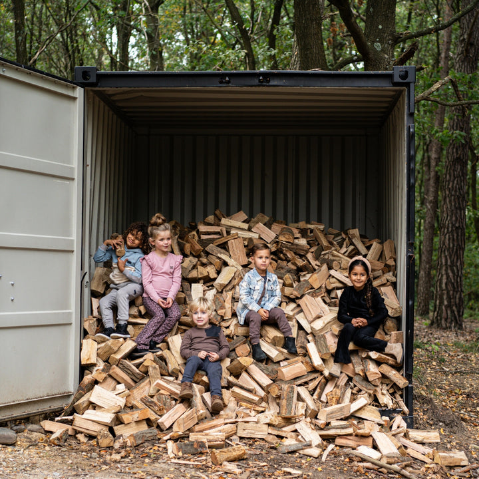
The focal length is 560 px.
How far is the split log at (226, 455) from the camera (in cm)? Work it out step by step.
Edges: (211, 458), (246, 451)
Real span: about 29.2 cm
Span in pixels = sqrt((246 - 211)^2 + (458 - 451)^2) = 36 px
Distance from the camera = focal length * real span / span in pixels = 560 * 29.2 / 36 = 454.2 cm
